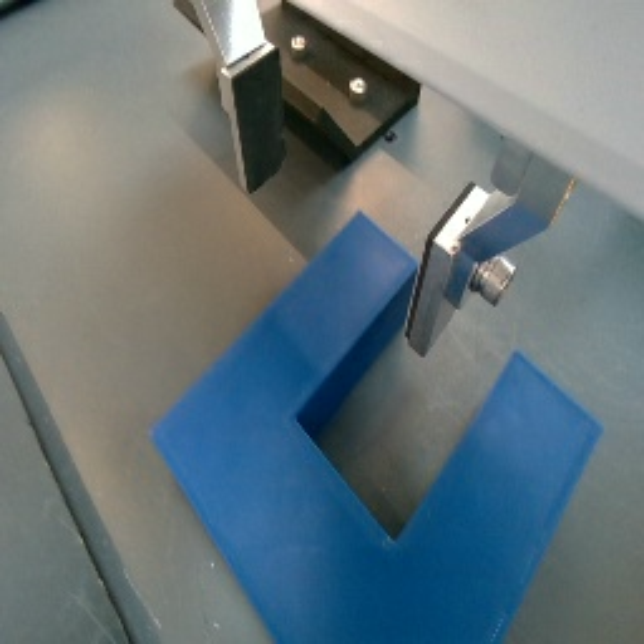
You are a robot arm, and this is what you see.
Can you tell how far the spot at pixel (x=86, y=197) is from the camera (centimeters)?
approximately 20.9 cm
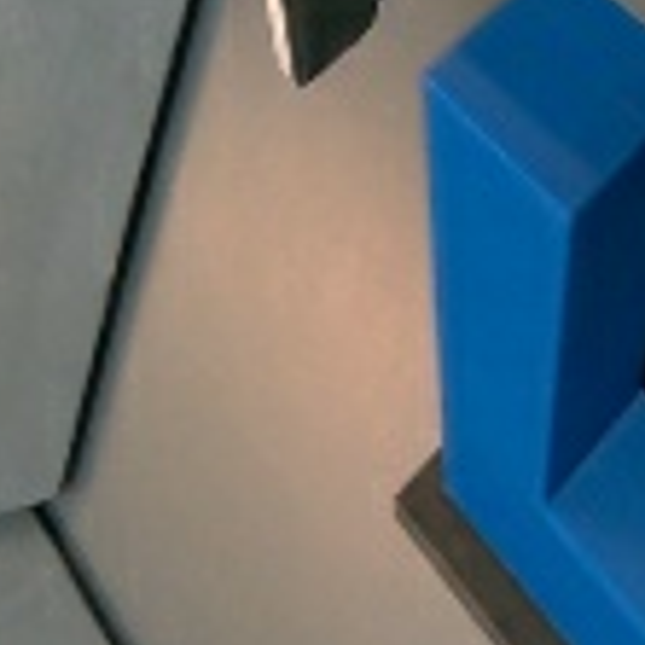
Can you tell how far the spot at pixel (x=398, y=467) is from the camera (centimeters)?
approximately 26.5 cm
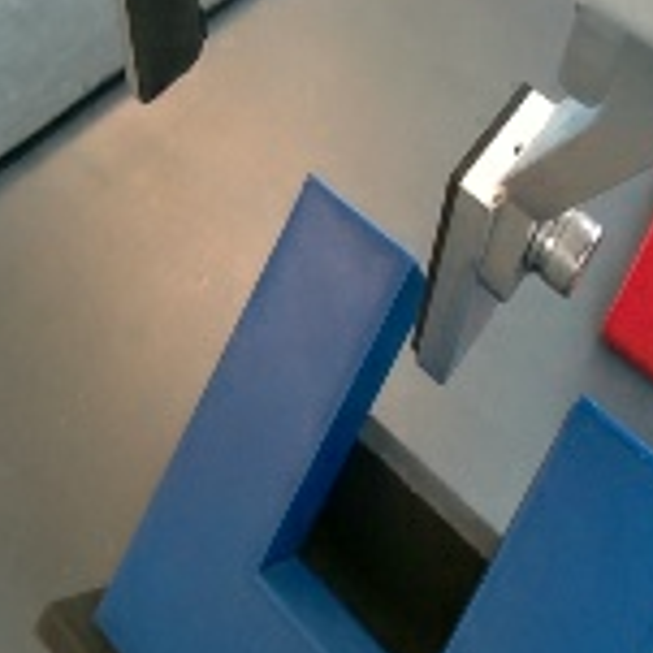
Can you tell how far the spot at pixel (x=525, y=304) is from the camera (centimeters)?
approximately 28.5 cm
